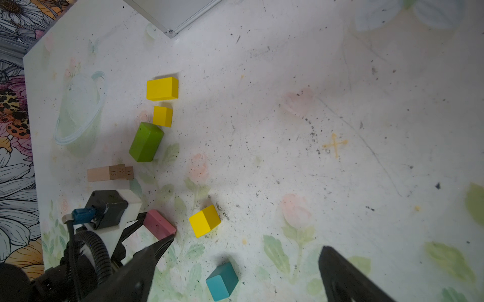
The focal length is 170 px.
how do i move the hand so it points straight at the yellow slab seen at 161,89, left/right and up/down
Go 0.124 m left and 0.059 m up.
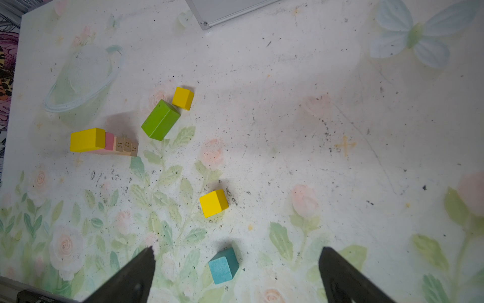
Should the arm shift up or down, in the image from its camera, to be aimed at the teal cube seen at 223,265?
Go down to aim at the teal cube seen at 223,265.
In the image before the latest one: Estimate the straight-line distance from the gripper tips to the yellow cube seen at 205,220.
About 0.156 m straight-line.
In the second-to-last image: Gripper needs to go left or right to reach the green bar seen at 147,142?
From what I can see, left.
